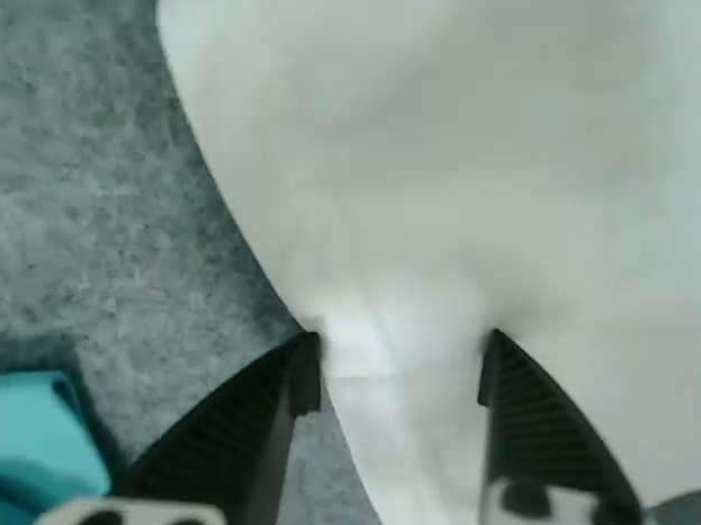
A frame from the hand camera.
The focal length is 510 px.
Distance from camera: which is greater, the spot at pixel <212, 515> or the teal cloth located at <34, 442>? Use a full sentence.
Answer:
For the spot at pixel <212, 515> versus the teal cloth located at <34, 442>, the deeper object is the teal cloth located at <34, 442>.
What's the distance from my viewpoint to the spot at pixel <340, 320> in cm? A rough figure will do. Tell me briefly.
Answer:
The spot at pixel <340, 320> sits 12 centimetres from the camera.
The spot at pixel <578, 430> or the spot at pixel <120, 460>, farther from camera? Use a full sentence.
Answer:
Of the spot at pixel <578, 430> and the spot at pixel <120, 460>, the more distant from the viewpoint is the spot at pixel <120, 460>.
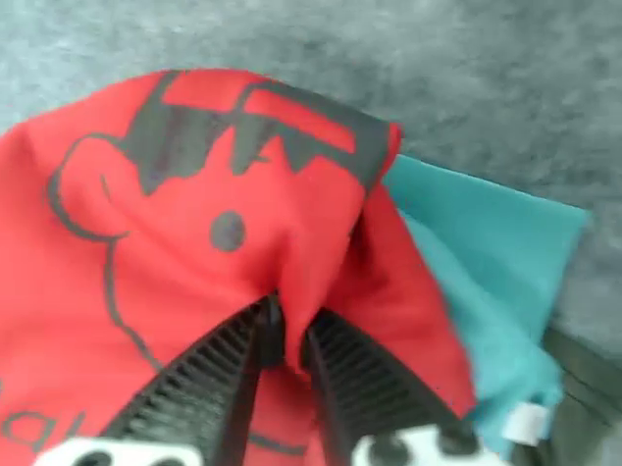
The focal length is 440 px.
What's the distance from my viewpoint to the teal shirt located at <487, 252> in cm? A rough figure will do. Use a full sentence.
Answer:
The teal shirt located at <487, 252> sits 15 centimetres from the camera.
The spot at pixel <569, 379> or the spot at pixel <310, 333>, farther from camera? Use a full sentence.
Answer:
Of the spot at pixel <569, 379> and the spot at pixel <310, 333>, the more distant from the viewpoint is the spot at pixel <569, 379>.
